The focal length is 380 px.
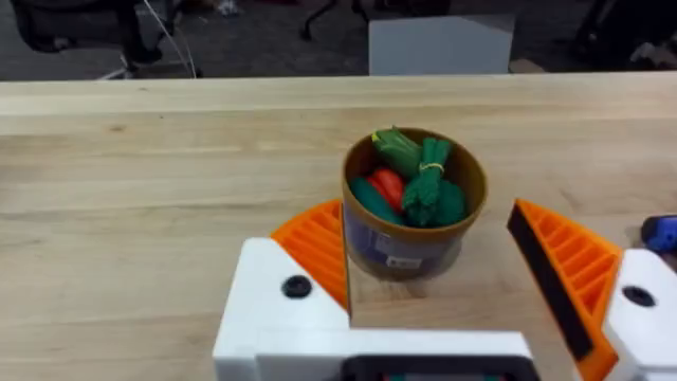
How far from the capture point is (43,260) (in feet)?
1.387

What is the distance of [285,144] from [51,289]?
0.303m

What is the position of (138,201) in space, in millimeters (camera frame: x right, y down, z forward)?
(-223, 8, 436)

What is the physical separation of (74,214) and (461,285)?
0.438m

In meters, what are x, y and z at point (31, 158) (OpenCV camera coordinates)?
(-0.332, -0.039, 0.420)

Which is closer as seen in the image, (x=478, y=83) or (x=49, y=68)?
(x=478, y=83)

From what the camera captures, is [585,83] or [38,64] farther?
[38,64]

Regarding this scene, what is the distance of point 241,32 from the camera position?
2242 millimetres

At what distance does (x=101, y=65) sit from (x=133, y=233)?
1.899 metres

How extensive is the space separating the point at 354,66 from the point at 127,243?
2037 millimetres

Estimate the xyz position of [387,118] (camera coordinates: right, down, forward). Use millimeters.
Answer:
(64, -93, 469)

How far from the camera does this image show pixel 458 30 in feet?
5.693

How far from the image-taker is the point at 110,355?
16.70 inches

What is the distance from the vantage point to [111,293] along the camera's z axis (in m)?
0.432

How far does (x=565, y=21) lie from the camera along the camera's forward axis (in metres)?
2.427

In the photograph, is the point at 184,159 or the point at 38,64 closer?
the point at 184,159

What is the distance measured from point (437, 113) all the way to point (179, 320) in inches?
15.48

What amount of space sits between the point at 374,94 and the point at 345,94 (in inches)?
1.40

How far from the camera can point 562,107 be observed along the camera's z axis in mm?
503

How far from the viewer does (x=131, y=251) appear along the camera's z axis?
435mm

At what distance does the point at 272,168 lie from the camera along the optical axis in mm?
454
